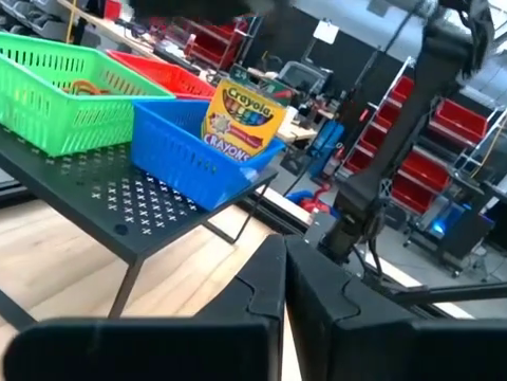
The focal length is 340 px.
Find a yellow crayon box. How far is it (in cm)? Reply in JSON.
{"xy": [244, 115], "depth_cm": 35.2}
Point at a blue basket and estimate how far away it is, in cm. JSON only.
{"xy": [171, 152], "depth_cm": 28.4}
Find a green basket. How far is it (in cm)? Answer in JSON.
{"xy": [19, 68], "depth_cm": 23.2}
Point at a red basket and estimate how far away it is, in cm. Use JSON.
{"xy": [176, 79], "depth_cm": 51.9}
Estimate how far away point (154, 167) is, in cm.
29.9
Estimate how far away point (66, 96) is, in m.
0.23
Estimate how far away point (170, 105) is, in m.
0.34
